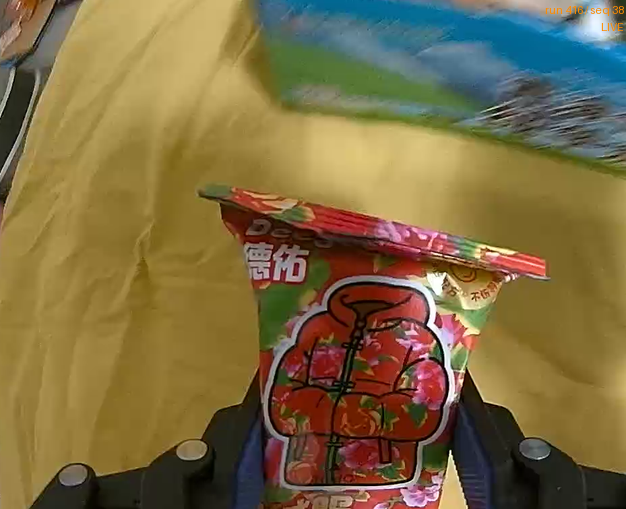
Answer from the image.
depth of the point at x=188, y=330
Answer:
217 millimetres
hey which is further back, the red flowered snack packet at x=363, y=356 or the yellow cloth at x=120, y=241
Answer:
The yellow cloth
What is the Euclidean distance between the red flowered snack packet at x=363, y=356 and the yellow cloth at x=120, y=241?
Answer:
189 millimetres
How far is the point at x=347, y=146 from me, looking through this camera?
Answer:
226 millimetres
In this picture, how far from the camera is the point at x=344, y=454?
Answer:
93 millimetres
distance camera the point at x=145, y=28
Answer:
256 millimetres
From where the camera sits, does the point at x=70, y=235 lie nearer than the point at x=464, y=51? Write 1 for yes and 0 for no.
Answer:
0
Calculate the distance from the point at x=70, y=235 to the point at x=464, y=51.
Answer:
243 millimetres
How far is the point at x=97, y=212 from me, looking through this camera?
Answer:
235 millimetres
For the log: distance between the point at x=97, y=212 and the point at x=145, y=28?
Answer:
141 millimetres
